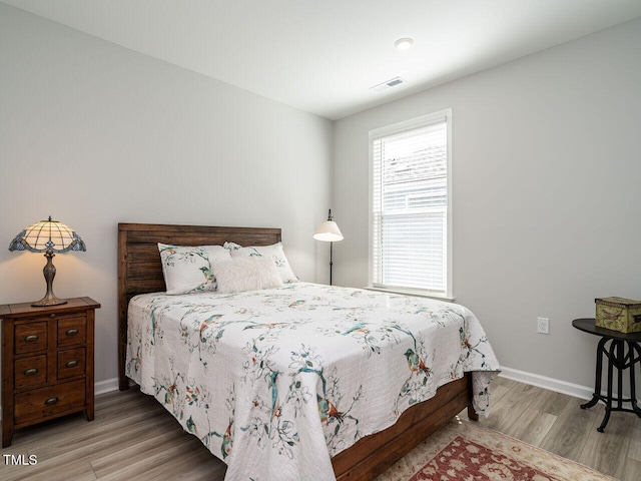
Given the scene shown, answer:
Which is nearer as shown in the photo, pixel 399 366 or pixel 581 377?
pixel 399 366

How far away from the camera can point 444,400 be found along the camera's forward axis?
2035mm

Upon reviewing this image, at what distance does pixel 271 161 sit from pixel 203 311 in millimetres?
2200

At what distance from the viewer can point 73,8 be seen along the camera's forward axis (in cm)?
234

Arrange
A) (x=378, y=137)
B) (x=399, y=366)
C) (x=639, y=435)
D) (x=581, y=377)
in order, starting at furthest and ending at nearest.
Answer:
1. (x=378, y=137)
2. (x=581, y=377)
3. (x=639, y=435)
4. (x=399, y=366)

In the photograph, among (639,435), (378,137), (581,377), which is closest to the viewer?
(639,435)

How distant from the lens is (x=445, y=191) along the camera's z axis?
3.44 metres

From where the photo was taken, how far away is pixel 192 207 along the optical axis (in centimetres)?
319

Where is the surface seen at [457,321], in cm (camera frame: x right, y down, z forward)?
(81, 48, 209)

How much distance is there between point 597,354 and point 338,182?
9.97 ft

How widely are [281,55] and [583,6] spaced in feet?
6.96

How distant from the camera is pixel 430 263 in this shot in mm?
3555

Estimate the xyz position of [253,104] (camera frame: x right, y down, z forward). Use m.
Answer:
(-0.69, -1.41, 3.67)

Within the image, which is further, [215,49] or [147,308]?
[215,49]

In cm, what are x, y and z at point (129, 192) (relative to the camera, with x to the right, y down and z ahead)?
(-153, -38, 283)

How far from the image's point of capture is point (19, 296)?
2.35 metres

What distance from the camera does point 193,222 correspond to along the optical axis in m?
3.20

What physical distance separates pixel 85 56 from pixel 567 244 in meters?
3.89

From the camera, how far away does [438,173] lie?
3.48 metres

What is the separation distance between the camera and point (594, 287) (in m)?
2.57

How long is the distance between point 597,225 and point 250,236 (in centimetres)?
289

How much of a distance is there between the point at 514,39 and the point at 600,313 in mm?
2056
